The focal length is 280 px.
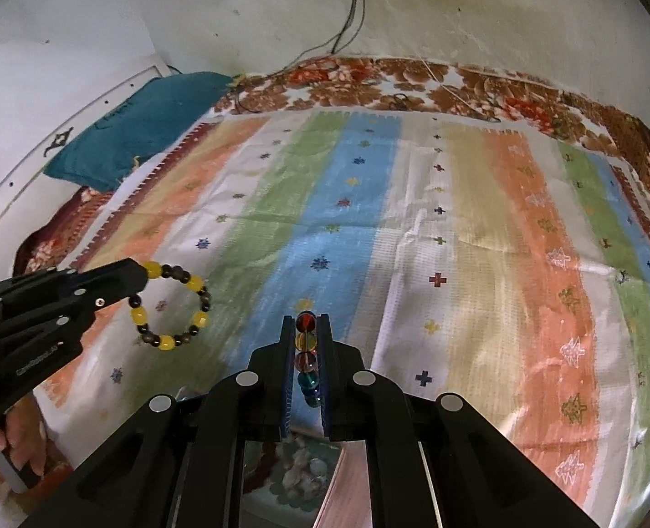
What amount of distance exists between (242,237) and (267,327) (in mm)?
156

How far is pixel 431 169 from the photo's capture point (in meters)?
0.430

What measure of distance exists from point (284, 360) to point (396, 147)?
0.492m

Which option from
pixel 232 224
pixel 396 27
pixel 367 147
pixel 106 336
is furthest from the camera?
pixel 396 27

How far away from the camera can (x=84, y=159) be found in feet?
1.904

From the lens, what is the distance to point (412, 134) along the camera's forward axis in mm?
509

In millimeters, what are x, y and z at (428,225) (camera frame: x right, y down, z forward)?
(137, -50, 351)

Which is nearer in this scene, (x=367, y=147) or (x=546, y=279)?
(x=546, y=279)

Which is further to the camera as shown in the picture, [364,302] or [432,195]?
[432,195]

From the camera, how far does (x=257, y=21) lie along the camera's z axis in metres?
0.689

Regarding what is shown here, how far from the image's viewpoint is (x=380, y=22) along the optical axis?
0.616m

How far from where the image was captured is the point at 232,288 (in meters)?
0.338

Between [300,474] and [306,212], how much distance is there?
0.338 m

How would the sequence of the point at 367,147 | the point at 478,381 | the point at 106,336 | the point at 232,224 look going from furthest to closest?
the point at 367,147, the point at 232,224, the point at 106,336, the point at 478,381

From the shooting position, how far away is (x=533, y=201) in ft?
1.192

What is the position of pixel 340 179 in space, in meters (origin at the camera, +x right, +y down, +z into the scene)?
(0.026, -0.140, 0.448)

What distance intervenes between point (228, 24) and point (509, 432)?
1284 mm

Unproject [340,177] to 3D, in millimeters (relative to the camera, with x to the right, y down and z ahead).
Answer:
(27, -143, 449)

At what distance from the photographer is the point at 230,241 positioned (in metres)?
0.394

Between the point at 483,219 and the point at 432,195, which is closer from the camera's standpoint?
the point at 483,219

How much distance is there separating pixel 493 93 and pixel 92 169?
1173mm

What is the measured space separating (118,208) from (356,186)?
55.2cm

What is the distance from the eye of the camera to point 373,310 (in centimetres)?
29.2
